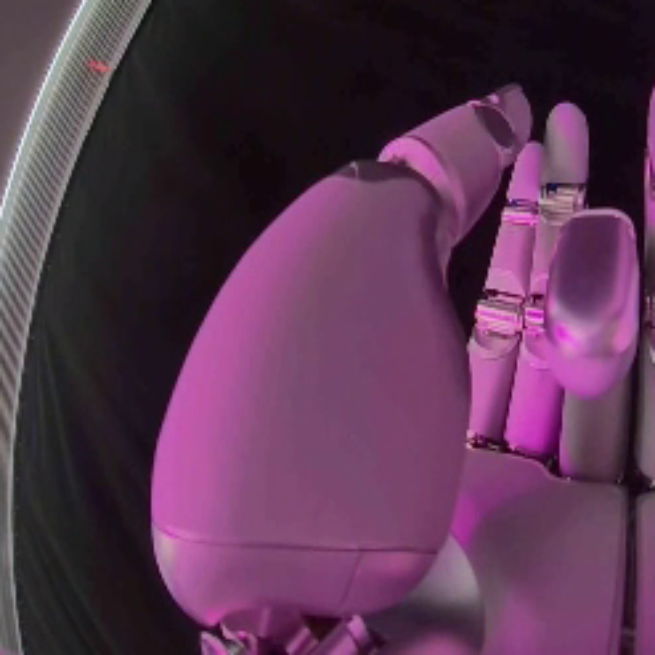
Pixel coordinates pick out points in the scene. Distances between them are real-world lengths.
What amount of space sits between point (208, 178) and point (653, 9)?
0.97 meters

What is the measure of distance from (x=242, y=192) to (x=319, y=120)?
0.20m

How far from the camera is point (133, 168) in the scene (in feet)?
2.90

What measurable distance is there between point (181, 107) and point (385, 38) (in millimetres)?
536

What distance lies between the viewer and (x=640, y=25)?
0.36m

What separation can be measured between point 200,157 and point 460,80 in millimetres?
580

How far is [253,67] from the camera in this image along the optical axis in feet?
2.38

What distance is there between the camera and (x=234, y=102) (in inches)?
29.16

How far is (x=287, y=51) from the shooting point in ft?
2.25

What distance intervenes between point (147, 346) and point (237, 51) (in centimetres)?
58.1

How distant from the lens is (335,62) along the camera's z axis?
63.2 cm

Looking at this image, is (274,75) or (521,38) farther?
(274,75)

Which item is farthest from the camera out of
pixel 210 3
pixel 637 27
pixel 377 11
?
pixel 210 3

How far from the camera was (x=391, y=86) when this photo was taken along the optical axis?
579 mm

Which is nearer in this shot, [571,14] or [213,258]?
[571,14]

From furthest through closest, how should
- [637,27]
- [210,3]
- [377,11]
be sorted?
[210,3] > [377,11] > [637,27]

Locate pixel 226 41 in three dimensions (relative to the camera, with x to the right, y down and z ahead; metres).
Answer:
(-0.284, -0.540, 0.771)

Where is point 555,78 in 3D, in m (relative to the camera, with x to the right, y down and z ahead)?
(0.368, -0.329, 0.445)

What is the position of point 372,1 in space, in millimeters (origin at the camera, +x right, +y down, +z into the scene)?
(63, -528, 604)

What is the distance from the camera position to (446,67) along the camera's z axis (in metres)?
0.53

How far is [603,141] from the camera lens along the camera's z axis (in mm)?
415

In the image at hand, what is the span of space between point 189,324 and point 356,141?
1.504ft

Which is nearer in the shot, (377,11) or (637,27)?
(637,27)
